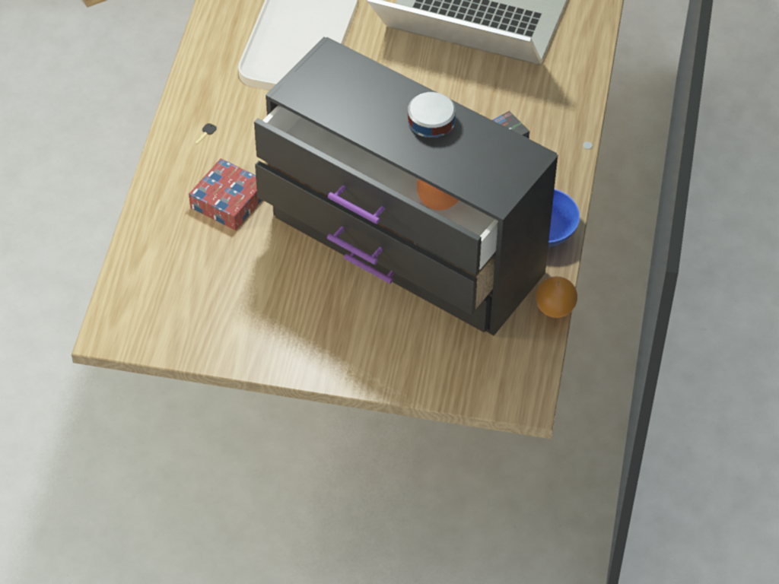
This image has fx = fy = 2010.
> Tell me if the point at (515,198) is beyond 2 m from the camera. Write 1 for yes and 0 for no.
1
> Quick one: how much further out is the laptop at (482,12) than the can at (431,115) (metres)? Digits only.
0.67
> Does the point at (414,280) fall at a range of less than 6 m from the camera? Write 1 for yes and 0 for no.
1
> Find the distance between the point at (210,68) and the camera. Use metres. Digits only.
4.15
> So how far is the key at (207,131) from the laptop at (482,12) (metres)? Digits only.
0.65
